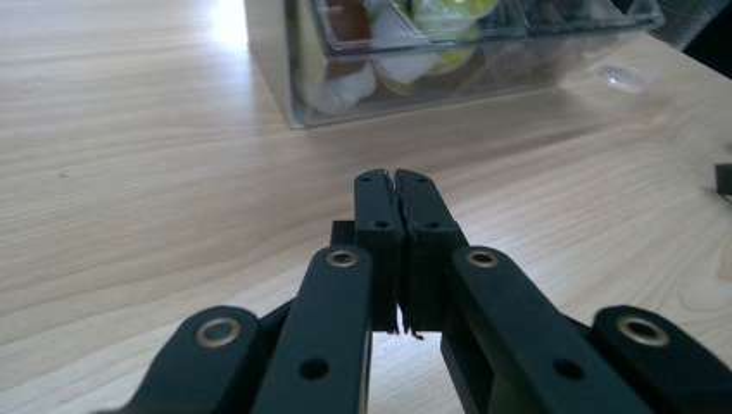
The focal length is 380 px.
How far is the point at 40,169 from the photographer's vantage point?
0.21 metres

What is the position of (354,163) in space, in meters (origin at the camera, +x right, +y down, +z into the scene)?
(-0.007, -0.029, 0.246)

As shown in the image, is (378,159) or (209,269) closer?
(209,269)

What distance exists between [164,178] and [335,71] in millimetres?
117

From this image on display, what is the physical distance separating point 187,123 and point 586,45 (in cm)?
28.7

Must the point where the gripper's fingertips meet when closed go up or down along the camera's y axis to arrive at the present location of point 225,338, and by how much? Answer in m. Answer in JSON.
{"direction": "down", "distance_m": 0.019}

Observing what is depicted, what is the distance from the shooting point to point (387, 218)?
0.09 metres

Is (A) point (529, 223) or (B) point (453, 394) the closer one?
(B) point (453, 394)

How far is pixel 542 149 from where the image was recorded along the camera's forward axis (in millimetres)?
284

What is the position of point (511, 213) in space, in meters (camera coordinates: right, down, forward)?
(0.092, 0.004, 0.237)

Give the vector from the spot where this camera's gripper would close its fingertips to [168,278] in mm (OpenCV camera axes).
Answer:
(-105, 32, 68)

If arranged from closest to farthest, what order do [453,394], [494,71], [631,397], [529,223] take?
[631,397], [453,394], [529,223], [494,71]

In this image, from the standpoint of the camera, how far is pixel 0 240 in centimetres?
18.0

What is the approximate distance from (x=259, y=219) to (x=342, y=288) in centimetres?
15.1

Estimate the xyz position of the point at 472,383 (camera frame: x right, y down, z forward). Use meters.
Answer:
(0.020, 0.033, 0.069)

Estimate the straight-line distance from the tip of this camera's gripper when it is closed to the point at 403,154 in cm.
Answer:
15.3

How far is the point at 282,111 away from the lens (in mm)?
264

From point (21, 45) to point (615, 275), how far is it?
435 millimetres

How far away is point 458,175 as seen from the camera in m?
0.25

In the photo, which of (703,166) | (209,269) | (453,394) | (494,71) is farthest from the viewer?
(703,166)

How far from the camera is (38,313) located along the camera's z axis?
161 mm

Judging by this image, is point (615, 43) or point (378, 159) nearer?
point (378, 159)

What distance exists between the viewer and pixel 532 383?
0.05 metres

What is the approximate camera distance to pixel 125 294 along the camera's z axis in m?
0.17

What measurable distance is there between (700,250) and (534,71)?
168 millimetres

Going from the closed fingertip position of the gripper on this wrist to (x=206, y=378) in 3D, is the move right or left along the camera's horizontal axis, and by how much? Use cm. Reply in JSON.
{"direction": "left", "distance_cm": 3.2}

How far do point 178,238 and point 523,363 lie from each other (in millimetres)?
185
